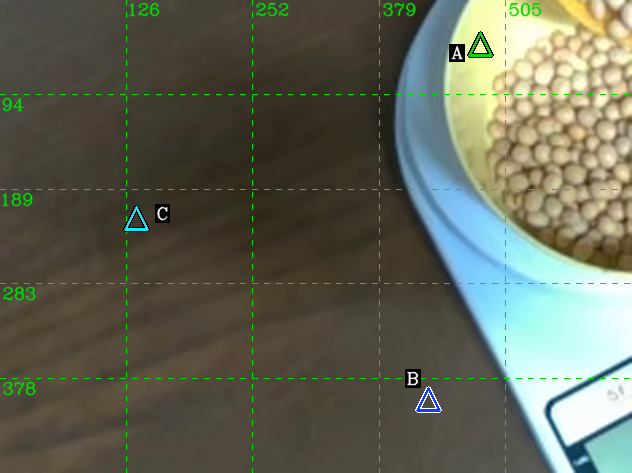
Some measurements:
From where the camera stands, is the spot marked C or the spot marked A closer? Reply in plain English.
Between the spot marked C and the spot marked A, the one closer to the camera is the spot marked A.
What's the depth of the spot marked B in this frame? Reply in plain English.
The camera sees the spot marked B at a depth of 323 millimetres.
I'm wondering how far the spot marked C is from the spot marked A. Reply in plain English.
The direct distance between the spot marked A and the spot marked C works out to 155 millimetres.
